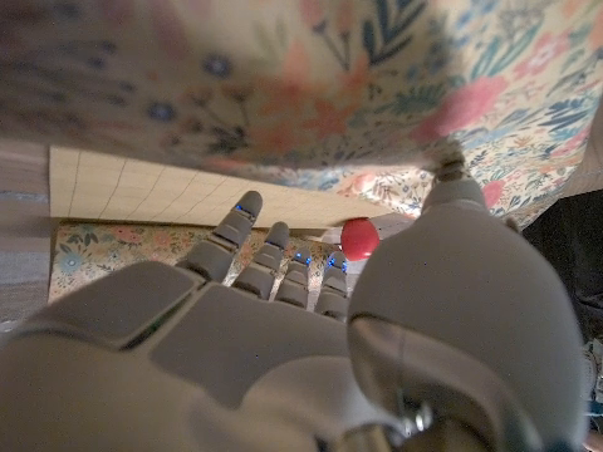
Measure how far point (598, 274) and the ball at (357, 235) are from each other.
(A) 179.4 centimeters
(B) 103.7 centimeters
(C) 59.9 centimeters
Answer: (B)
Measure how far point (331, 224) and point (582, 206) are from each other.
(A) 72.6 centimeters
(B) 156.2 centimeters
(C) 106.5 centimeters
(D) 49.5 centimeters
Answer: (C)
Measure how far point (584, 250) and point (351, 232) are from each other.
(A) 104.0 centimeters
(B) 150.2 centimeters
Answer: (A)
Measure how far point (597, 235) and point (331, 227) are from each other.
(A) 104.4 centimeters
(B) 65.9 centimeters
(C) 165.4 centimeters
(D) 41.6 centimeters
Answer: (A)
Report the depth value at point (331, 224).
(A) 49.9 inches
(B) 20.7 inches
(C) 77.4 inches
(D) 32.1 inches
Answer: (B)
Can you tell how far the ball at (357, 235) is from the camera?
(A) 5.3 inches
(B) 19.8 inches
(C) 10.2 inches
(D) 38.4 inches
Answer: (B)
